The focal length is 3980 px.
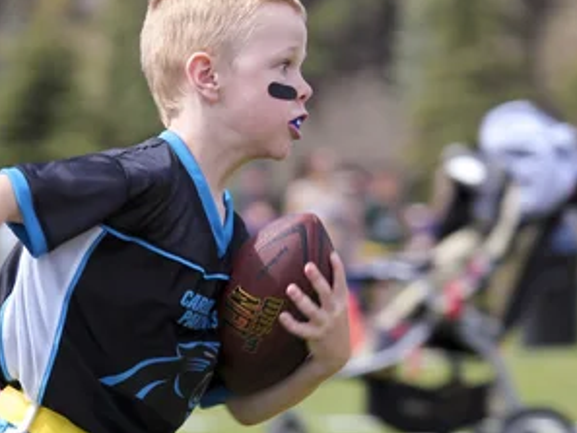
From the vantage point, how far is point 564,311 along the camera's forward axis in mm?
44477

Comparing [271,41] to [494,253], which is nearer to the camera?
[271,41]

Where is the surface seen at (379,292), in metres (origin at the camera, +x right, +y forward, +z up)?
(1.00, 43.59, -0.83)

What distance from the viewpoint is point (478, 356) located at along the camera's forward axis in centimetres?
2301

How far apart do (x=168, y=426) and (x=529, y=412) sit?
45.1 feet

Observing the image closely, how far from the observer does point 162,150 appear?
824cm

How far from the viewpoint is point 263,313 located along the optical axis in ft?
27.4

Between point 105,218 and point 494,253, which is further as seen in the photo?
point 494,253

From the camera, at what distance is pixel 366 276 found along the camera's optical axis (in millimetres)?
22047

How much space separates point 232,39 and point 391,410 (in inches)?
560

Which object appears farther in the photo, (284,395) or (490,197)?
(490,197)

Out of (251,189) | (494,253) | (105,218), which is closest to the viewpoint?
(105,218)

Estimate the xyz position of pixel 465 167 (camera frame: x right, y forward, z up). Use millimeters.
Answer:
(1025, 23062, 281)

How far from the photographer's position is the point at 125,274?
26.7 feet

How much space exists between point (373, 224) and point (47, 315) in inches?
1704

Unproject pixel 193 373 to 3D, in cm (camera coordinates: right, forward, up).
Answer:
(-20, 843, -33)

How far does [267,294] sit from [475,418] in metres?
14.0

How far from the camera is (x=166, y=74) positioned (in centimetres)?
851

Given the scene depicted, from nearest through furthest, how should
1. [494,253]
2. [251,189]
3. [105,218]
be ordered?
[105,218], [494,253], [251,189]

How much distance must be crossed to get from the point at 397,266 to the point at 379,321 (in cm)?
70

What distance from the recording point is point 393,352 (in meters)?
22.4

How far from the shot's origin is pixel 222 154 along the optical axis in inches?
331

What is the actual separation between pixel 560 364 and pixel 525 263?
17.5 meters
